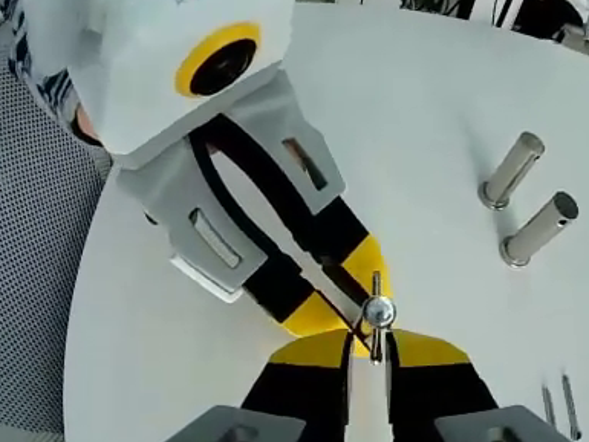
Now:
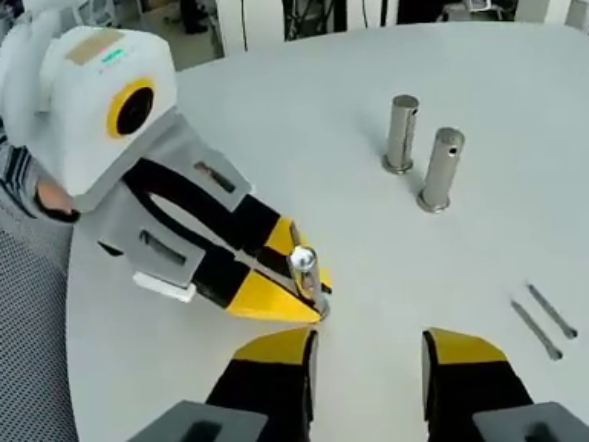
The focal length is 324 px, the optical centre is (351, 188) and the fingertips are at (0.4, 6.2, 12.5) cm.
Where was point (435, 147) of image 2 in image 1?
[546, 207]
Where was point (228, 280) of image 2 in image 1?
[286, 297]
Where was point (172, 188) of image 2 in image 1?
[248, 160]
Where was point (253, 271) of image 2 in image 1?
[316, 293]
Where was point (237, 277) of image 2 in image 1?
[297, 296]
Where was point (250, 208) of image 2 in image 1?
[336, 215]
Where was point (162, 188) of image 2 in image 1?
[237, 155]
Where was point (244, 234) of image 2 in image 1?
[319, 239]
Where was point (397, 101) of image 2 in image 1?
[523, 138]
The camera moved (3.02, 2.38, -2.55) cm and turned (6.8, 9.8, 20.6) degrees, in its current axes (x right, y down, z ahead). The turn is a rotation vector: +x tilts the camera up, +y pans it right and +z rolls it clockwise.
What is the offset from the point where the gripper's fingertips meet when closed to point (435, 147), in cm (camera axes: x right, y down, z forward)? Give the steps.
Same point in image 1: (546, 207)
Lens distortion: too large to triangulate
Depth: about 20.7 cm
Right of the camera: about 5.6 cm
Down from the camera: about -2.7 cm
From the fingertips = (right, down, depth) - fingertips = (5.6, -2.7, 20.7) - (0.4, 6.2, 12.5) = (5.2, -8.9, 8.2) cm
Between the fingers? no
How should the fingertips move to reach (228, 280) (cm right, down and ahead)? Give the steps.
Same point in image 1: (286, 297)
Lens distortion: large, but it mostly cancels out here
With the camera's turn undone = (286, 297) rotated by (-6.8, -9.8, -20.6) degrees = (277, 375)
Disparity in y = 375 - 280 = 95 px
Pixels from centre = 375 - 188 = 187 px
Depth = (focal length * move down - pixels from centre * move ahead) / disparity = (324 * 2.38 - 187 * (-2.55)) / 95 = (771.12 - (-476.85)) / 95 = 1247.97 / 95 = 13.1 cm
Right of the camera: about -5.4 cm
Down from the camera: about 4.1 cm
From the fingertips = (right, down, depth) - fingertips = (-5.4, 4.1, 13.1) - (0.4, 6.2, 12.5) = (-5.8, -2.1, 0.6) cm
Between the fingers? no
